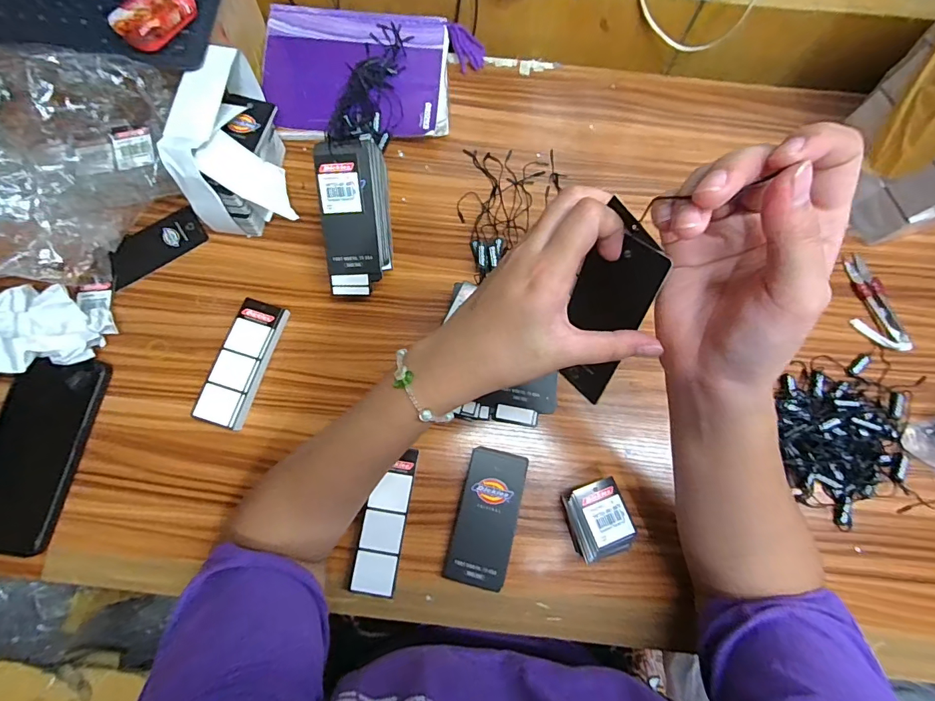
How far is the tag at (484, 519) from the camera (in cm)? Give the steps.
Endpoints: (503, 451), (471, 586)
Actual size ≈ 12.2 cm
Apparent size = sqrt((503 - 471)^2 + (586 - 451)^2) = 139 px
Focal length ≈ 430 px
Distance = focal length * actual size / apparent size = 430 * 12.2 / 139 = 37.7 cm
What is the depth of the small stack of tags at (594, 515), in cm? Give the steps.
Endpoints: (584, 484), (610, 555)
Actual size ≈ 6.6 cm
Apparent size = sqrt((610 - 584)^2 + (555 - 484)^2) = 76 px
Distance = focal length * actual size / apparent size = 430 * 6.6 / 76 = 37.3 cm
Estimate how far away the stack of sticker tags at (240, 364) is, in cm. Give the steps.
Endpoints: (267, 303), (215, 426)
Actual size ≈ 12.5 cm
Apparent size = sqrt((267 - 215)^2 + (426 - 303)^2) = 134 px
Distance = focal length * actual size / apparent size = 430 * 12.5 / 134 = 40.1 cm
